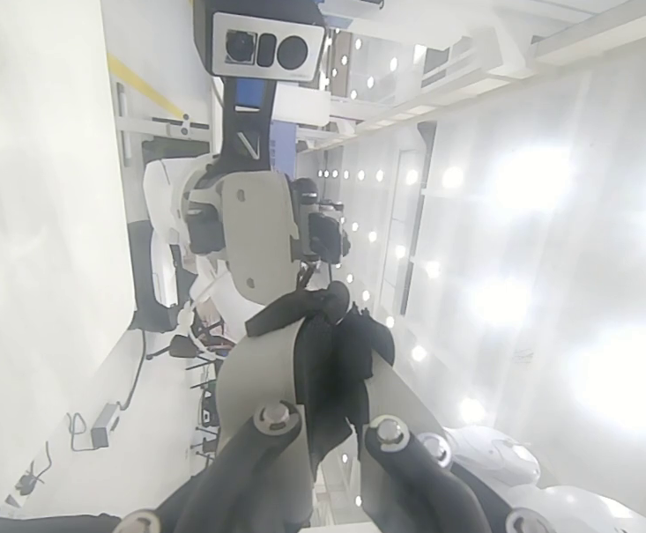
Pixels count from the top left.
pixel [483, 280] distance from lens (meters):
5.2
depth at pixel [367, 159] (meters):
7.3
line length pixel [258, 471] to pixel [367, 159] (meters):
7.5
pixel [133, 487] z-depth (meters):
2.6
nearer to lens (pixel [511, 272] / pixel [258, 471]):
pixel [258, 471]
Euclidean pixel [72, 499]–pixel [511, 272] (meters):
4.9
